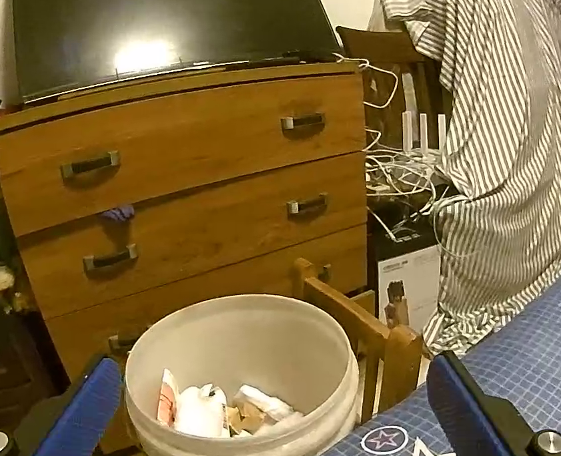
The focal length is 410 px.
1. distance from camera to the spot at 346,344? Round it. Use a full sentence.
The camera is separated from the spot at 346,344 by 40 cm.
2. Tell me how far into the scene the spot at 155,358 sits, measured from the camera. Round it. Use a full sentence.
Seen from the camera, the spot at 155,358 lies at a depth of 45 cm.
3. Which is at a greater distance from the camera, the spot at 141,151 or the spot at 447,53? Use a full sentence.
Depth comparison of the spot at 141,151 and the spot at 447,53: the farther is the spot at 447,53.
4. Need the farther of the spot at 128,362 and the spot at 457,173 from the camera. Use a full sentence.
Depth comparison of the spot at 128,362 and the spot at 457,173: the farther is the spot at 457,173.
